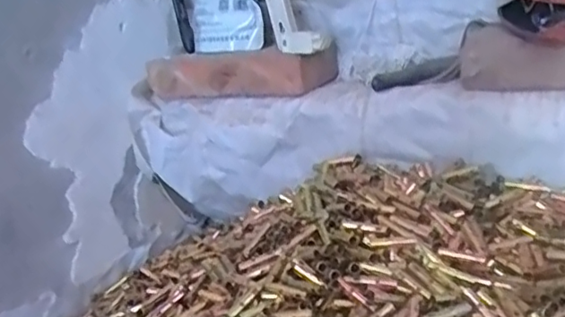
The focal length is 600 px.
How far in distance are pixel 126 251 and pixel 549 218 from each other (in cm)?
54.3

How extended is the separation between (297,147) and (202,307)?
26.3cm

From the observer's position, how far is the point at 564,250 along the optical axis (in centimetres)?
49.0

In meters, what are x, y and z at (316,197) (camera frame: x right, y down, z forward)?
(0.035, 0.041, 0.631)

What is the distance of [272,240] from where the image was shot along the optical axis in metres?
0.587

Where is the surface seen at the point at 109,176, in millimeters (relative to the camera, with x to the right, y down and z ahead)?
(-236, 25, 819)

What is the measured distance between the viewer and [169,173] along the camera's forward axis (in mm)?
850

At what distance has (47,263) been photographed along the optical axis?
71.7 centimetres

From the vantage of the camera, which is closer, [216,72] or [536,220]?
[536,220]

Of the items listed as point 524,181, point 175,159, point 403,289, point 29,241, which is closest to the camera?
point 403,289

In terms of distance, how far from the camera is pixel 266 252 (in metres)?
0.581

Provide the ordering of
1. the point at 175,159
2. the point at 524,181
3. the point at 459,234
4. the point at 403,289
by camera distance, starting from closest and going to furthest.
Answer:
the point at 403,289 → the point at 459,234 → the point at 524,181 → the point at 175,159

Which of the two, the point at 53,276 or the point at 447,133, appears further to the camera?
the point at 53,276

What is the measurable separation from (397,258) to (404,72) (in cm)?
27.5

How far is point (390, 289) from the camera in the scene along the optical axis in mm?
475

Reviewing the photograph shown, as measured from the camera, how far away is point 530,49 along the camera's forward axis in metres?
0.572

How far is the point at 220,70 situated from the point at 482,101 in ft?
1.063

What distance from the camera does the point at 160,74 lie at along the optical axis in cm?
83.2

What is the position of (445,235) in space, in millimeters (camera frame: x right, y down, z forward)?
(146, 69, 537)

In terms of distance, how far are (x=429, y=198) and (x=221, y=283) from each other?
0.217 metres

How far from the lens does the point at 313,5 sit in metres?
0.811

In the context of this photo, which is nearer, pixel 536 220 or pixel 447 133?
pixel 536 220

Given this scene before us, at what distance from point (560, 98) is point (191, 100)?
0.461 m
